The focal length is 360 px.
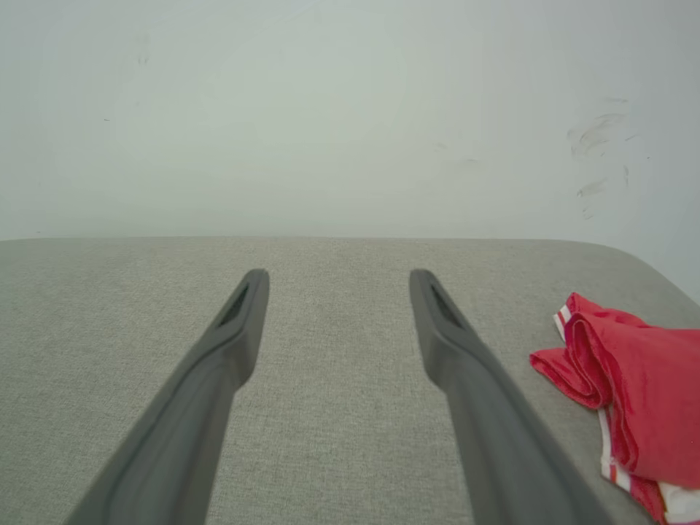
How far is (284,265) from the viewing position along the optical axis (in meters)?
0.443

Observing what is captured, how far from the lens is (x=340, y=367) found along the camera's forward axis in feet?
0.964

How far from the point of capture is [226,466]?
22.8 centimetres

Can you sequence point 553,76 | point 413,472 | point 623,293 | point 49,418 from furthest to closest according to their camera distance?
point 553,76, point 623,293, point 49,418, point 413,472

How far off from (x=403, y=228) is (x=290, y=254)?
28.2 cm

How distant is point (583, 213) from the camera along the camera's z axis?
64.2cm

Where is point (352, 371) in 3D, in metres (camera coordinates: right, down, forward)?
(0.002, 0.088, 0.290)

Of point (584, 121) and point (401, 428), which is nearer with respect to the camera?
point (401, 428)

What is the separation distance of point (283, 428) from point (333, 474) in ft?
0.155

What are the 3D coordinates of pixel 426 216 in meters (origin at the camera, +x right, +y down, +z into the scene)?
(0.142, -0.087, 0.670)

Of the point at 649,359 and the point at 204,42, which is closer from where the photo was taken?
the point at 649,359

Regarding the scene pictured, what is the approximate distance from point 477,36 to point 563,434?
539 mm

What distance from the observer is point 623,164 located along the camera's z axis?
0.596 metres

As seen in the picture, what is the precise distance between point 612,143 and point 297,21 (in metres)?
0.538

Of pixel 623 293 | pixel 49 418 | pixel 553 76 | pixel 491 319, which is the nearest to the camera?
pixel 49 418

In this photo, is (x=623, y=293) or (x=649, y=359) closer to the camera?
(x=649, y=359)

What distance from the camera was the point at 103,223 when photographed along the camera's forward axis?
0.736 metres

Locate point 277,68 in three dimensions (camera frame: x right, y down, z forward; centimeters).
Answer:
(-11.8, -31.7, 57.3)

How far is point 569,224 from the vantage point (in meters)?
0.655

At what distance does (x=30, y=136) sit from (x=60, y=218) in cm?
17.3

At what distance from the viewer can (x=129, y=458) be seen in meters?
0.057

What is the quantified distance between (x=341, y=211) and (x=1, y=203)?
76.6cm

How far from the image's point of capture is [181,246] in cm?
50.5
